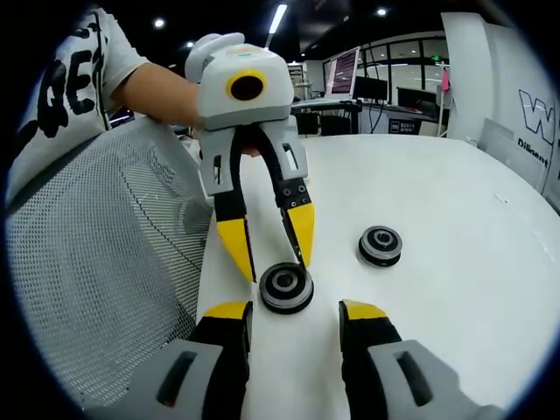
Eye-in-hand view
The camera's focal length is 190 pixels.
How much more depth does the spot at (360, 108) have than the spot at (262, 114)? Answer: roughly 53.4 cm
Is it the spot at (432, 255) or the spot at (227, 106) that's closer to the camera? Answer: the spot at (227, 106)
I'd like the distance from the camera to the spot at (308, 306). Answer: roughly 13.6 cm
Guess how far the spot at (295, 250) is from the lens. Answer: roughly 14.6 cm
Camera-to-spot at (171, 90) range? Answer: roughly 18.7 cm
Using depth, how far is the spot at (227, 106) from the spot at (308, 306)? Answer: roughly 16.6 cm
